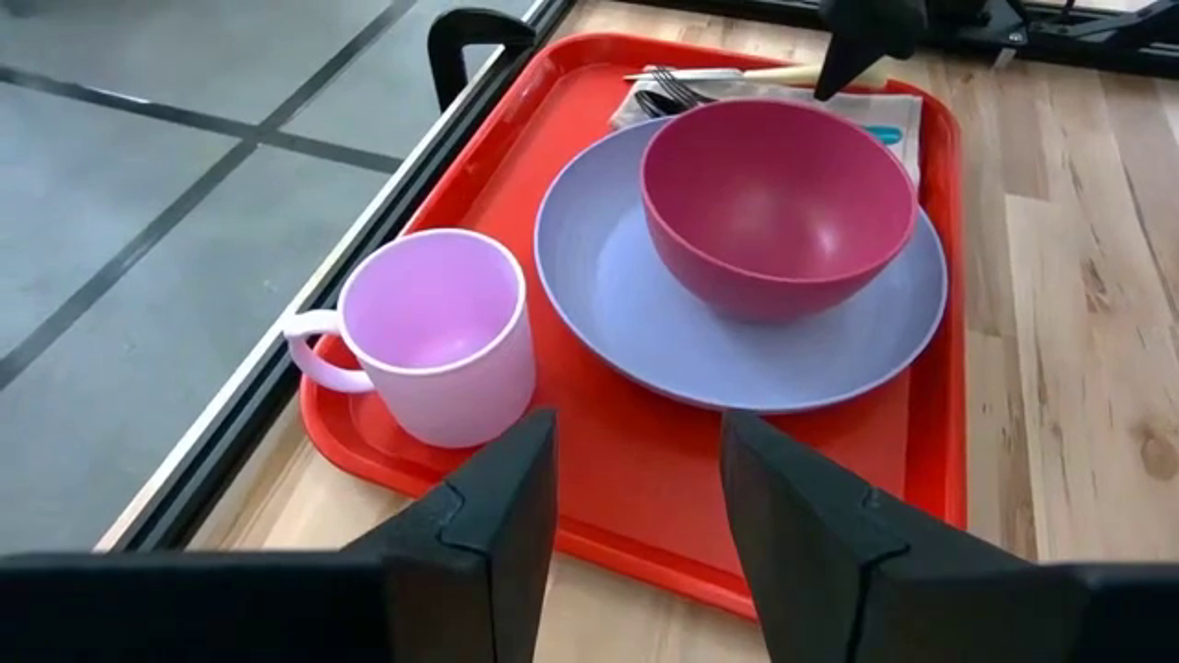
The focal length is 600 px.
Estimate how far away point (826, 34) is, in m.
0.584
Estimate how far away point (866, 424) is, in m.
0.332
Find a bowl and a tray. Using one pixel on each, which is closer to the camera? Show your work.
Bowl: at (780, 196), depth ≈ 38.5 cm
Tray: at (645, 525), depth ≈ 30.1 cm
Compare the depths: 30.1 < 38.5
Closer: tray
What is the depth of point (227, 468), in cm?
32.0
